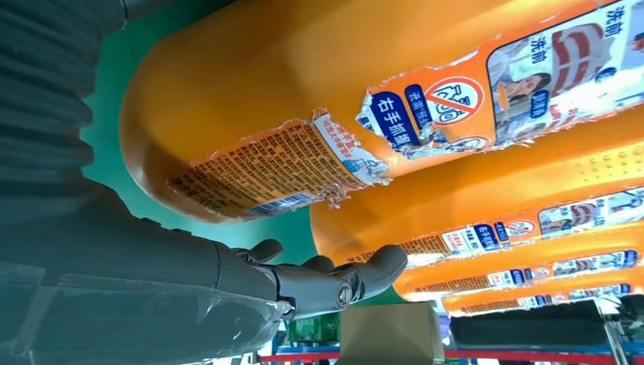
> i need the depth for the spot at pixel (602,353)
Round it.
178 centimeters
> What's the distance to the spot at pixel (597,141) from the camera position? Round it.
15 centimeters
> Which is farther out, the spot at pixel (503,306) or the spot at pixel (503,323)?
the spot at pixel (503,323)
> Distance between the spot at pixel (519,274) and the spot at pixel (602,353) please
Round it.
221 centimeters
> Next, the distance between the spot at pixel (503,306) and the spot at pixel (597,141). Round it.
29 centimeters
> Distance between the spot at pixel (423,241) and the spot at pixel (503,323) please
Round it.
58 centimeters
